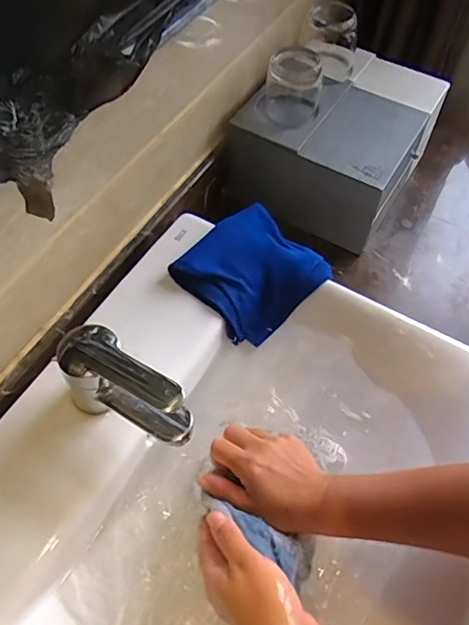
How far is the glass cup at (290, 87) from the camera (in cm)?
66.8
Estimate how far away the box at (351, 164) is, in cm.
75.2
